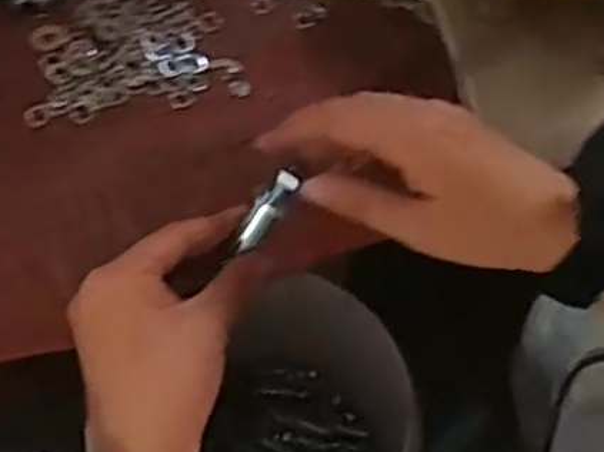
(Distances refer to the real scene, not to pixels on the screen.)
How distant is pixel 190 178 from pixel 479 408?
1.566 feet

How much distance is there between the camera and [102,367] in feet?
1.189

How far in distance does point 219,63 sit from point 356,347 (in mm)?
295

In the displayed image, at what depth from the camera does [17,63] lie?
56.5cm

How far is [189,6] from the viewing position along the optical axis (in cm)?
59.7

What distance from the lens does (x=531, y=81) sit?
0.571 meters

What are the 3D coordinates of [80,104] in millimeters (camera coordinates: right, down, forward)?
(-136, -76, 548)

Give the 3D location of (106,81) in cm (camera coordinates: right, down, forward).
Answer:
(-12.3, -9.2, 55.7)

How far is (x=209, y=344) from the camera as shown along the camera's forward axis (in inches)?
14.81

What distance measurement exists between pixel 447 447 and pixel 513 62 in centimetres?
47.5

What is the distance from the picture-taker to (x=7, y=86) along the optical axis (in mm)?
559

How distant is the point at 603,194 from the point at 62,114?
1.119 ft

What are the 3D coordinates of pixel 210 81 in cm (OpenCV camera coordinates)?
(-5.8, -9.3, 56.4)

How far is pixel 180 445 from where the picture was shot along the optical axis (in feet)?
1.163

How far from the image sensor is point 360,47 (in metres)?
0.580

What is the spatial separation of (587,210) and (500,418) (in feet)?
1.917

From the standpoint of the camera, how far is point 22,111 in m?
0.550
